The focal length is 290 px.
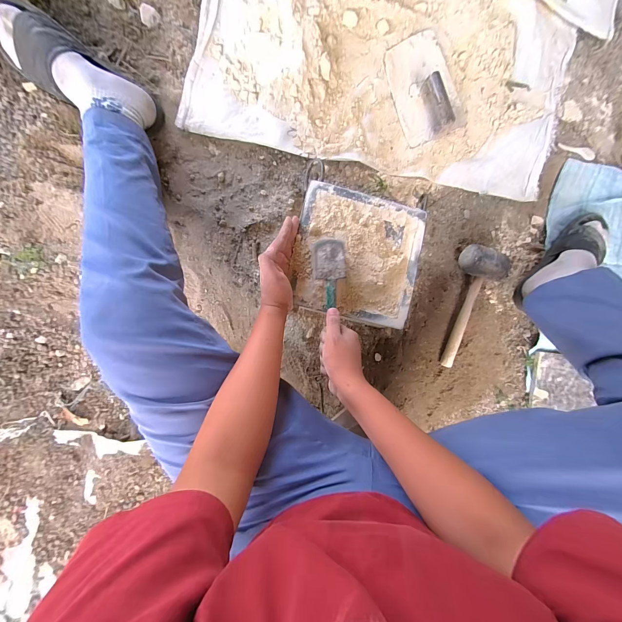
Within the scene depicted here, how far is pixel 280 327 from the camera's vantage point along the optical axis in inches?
18.45

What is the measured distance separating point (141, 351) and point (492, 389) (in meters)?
0.773

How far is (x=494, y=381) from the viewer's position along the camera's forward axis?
717mm

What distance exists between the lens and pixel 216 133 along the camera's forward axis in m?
0.628

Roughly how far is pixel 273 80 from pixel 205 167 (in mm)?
238

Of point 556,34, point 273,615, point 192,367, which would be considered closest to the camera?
point 273,615

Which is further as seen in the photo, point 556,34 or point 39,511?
point 556,34

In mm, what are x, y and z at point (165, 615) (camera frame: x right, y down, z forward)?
(-90, 188, 177)

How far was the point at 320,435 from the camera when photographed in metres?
0.442

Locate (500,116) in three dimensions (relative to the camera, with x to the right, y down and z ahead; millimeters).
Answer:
(449, -461, 677)

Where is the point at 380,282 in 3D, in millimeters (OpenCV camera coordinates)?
(132, -54, 545)

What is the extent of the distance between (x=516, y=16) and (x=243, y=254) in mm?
844

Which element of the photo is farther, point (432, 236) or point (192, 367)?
point (432, 236)

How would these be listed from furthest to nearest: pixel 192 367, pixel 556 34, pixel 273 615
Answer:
pixel 556 34, pixel 192 367, pixel 273 615

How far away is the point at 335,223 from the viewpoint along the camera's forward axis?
1.791 feet

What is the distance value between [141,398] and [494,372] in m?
0.765

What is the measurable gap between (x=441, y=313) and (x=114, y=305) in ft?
2.161

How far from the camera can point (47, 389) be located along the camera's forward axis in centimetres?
61.4

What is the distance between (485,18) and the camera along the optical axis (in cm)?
64.6

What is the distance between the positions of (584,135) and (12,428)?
1.447 meters

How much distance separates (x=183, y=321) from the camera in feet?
1.370

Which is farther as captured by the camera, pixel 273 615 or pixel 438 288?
pixel 438 288

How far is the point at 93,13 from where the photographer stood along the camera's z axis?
1.955ft
